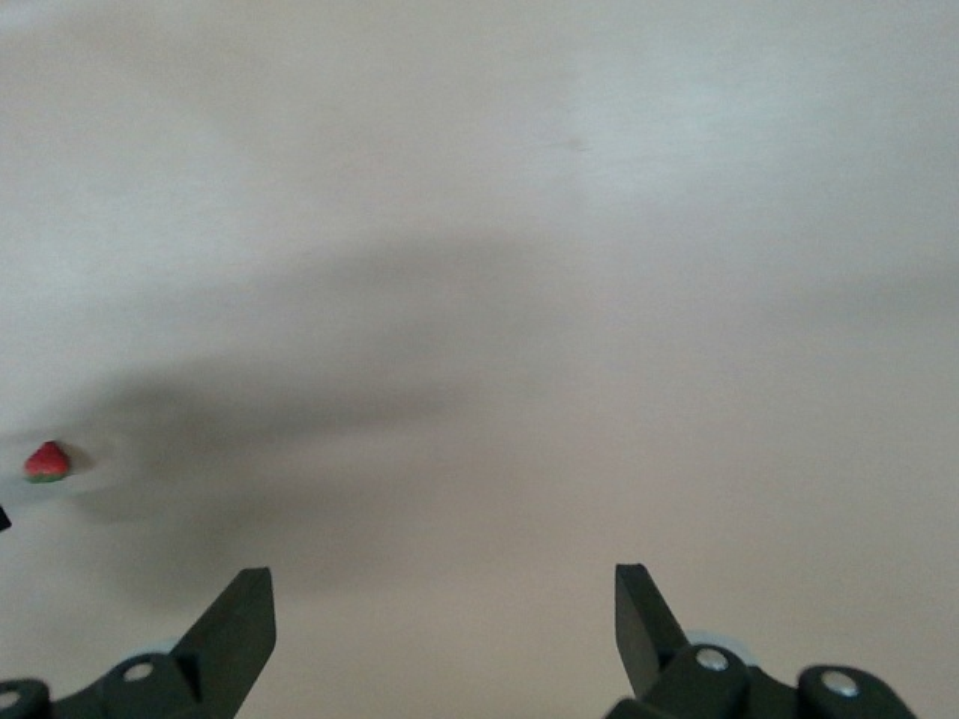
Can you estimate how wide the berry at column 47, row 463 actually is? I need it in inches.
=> About 1.6 in.
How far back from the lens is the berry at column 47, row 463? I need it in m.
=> About 0.528 m.
